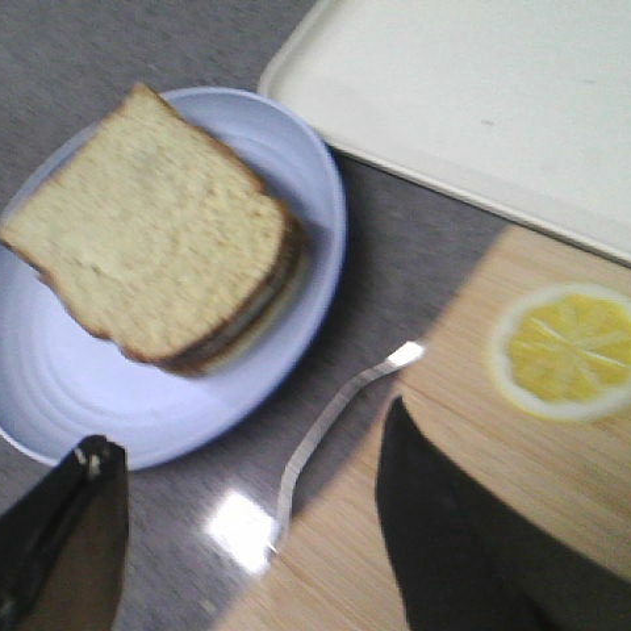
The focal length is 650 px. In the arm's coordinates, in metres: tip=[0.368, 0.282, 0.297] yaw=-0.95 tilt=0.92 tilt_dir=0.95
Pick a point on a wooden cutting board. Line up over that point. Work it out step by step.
Wooden cutting board: pixel (585, 480)
Going straight down, the gripper lands at: (424, 569)
Error right in the picture ≈ 0.063 m
Error up in the picture ≈ 0.026 m
Picture right, in the arm's axes = (cos(yaw), sin(yaw)) = (cos(-0.95), sin(-0.95)) = (0.582, -0.813)
Picture up, in the arm's axes = (-sin(yaw), cos(yaw)) = (0.813, 0.582)
Move = error right × picture right + error up × picture up = 0.063 × (0.582, -0.813) + 0.026 × (0.813, 0.582) = (0.058, -0.036) m
New position = tip + move = (0.368, 0.282) + (0.058, -0.036) = (0.426, 0.246) m
Distance to move = √(0.058² + (-0.036)²) = 0.068 m
Lined up to begin with (within 0.02 m)? 0.068 ≥ 0.02, so no
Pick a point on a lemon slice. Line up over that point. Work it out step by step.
Lemon slice: pixel (573, 351)
Going straight down, the gripper lands at: (424, 569)
Error right in the picture ≈ 0.070 m
Error up in the picture ≈ 0.073 m
Picture right, in the arm's axes = (cos(yaw), sin(yaw)) = (cos(-0.95), sin(-0.95)) = (0.582, -0.813)
Picture up, in the arm's axes = (-sin(yaw), cos(yaw)) = (0.813, 0.582)
Move = error right × picture right + error up × picture up = 0.070 × (0.582, -0.813) + 0.073 × (0.813, 0.582) = (0.100, -0.014) m
New position = tip + move = (0.368, 0.282) + (0.100, -0.014) = (0.468, 0.268) m
Distance to move = √(0.100² + (-0.014)²) = 0.101 m
Lined up to begin with (within 0.02 m)? 0.101 ≥ 0.02, so no
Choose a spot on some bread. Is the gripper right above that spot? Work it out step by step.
Bread: pixel (155, 235)
Going straight down, the gripper lands at: (424, 569)
Error right in the picture ≈ -0.095 m
Error up in the picture ≈ 0.148 m
Picture right, in the arm's axes = (cos(yaw), sin(yaw)) = (cos(-0.95), sin(-0.95)) = (0.582, -0.813)
Picture up, in the arm's axes = (-sin(yaw), cos(yaw)) = (0.813, 0.582)
Move = error right × picture right + error up × picture up = -0.095 × (0.582, -0.813) + 0.148 × (0.813, 0.582) = (0.065, 0.163) m
New position = tip + move = (0.368, 0.282) + (0.065, 0.163) = (0.433, 0.445) m
Distance to move = √(0.065² + 0.163²) = 0.175 m
Lined up (within 0.02 m)? 0.175 ≥ 0.02, so no
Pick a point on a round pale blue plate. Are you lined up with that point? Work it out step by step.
Round pale blue plate: pixel (50, 384)
Going straight down, the gripper lands at: (424, 569)
Error right in the picture ≈ -0.192 m
Error up in the picture ≈ 0.105 m
Picture right, in the arm's axes = (cos(yaw), sin(yaw)) = (cos(-0.95), sin(-0.95)) = (0.582, -0.813)
Picture up, in the arm's axes = (-sin(yaw), cos(yaw)) = (0.813, 0.582)
Move = error right × picture right + error up × picture up = -0.192 × (0.582, -0.813) + 0.105 × (0.813, 0.582) = (-0.026, 0.217) m
New position = tip + move = (0.368, 0.282) + (-0.026, 0.217) = (0.342, 0.499) m
Distance to move = √((-0.026)² + 0.217²) = 0.219 m
Lined up (within 0.02 m)? 0.219 ≥ 0.02, so no
